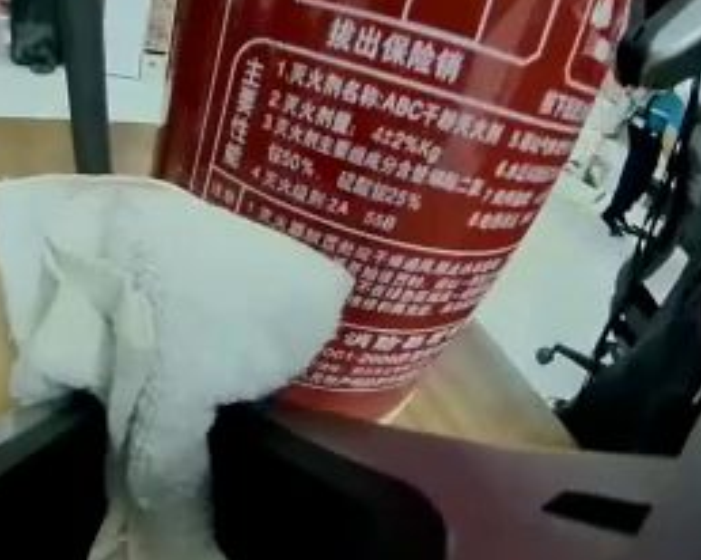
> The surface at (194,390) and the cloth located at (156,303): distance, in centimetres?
Straight line: 2.1 centimetres.
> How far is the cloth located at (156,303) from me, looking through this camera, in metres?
0.081 metres or so.
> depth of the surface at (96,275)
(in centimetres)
Close to 8.1 centimetres.
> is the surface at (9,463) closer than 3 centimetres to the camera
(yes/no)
no
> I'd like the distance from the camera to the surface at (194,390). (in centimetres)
8.5 centimetres, roughly.
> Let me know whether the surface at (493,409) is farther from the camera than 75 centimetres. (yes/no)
no
